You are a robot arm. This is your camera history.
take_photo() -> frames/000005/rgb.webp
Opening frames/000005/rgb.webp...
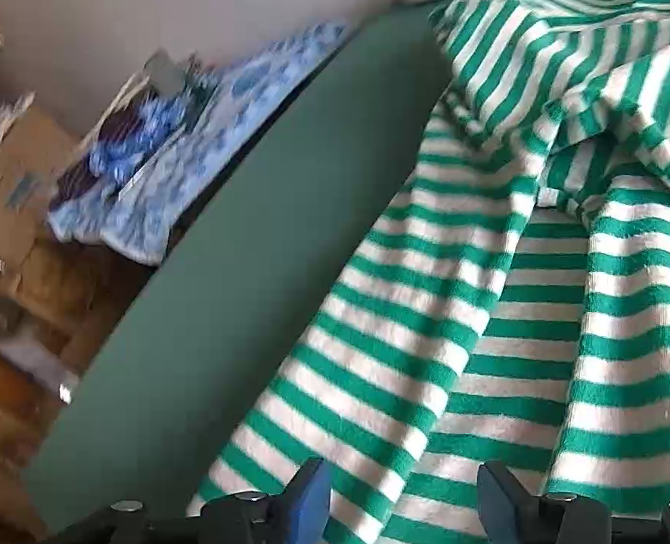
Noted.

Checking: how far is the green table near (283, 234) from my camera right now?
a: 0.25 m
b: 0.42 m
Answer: b
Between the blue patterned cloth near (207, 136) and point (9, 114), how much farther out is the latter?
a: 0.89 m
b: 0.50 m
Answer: b
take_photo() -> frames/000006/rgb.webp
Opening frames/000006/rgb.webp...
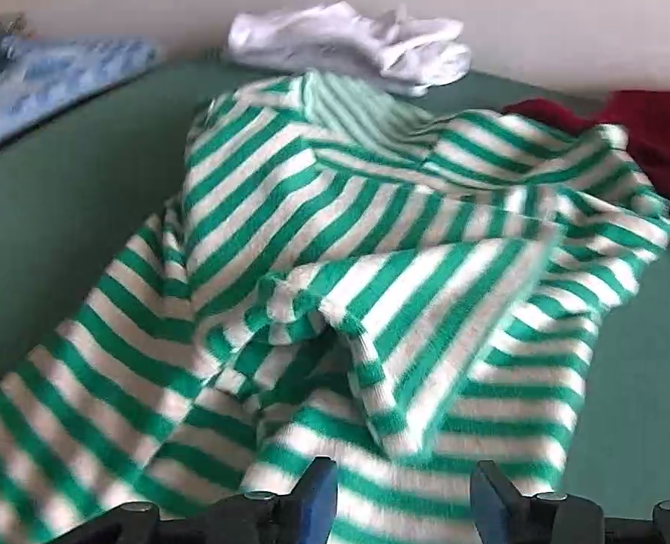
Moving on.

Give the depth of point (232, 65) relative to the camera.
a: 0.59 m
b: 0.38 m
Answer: a
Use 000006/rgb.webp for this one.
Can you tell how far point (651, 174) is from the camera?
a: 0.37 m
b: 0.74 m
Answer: a
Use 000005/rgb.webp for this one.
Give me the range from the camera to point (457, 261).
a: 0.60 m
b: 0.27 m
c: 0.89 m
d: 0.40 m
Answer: b
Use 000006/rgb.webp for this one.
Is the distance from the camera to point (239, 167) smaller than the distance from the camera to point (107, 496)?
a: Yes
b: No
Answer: b
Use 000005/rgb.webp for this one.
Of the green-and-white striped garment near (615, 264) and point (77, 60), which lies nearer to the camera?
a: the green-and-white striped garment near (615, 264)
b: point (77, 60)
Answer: a
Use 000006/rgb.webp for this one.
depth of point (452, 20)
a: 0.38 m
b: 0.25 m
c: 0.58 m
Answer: c
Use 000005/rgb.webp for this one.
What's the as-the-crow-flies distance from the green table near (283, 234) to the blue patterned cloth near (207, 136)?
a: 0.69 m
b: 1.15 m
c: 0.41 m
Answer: c
